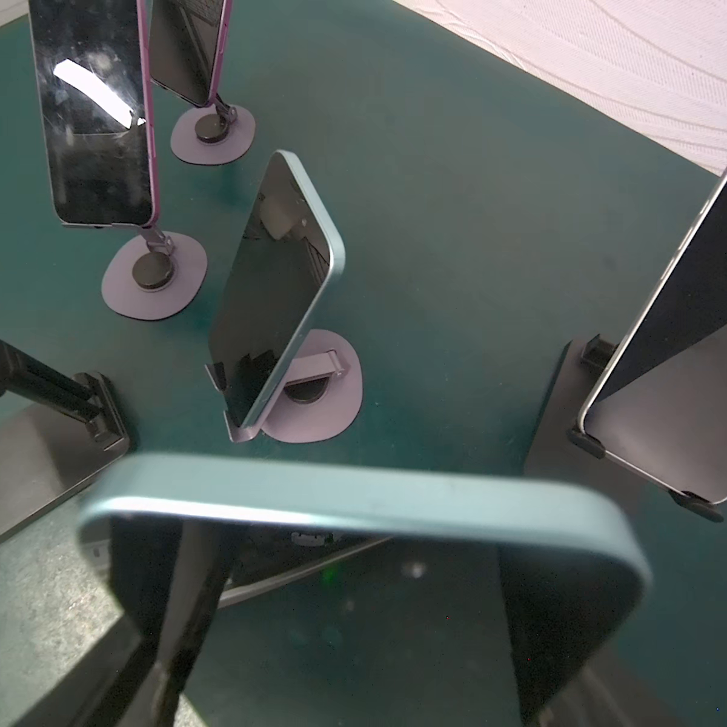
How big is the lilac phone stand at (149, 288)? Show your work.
Real size ≈ 7.2 cm
Edges: (139, 319), (168, 232)
Apparent size = √((168 - 139)² + (319 - 232)²) = 92 px
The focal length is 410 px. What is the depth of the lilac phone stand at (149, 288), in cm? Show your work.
Distance = focal length × real size / apparent size = 410 × 7.2 / 92 = 32.1 cm
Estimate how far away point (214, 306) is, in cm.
33.0
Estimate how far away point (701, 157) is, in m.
0.397
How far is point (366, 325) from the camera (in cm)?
32.2
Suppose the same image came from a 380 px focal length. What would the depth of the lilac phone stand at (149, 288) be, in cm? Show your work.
Distance = focal length × real size / apparent size = 380 × 7.2 / 92 = 29.7 cm
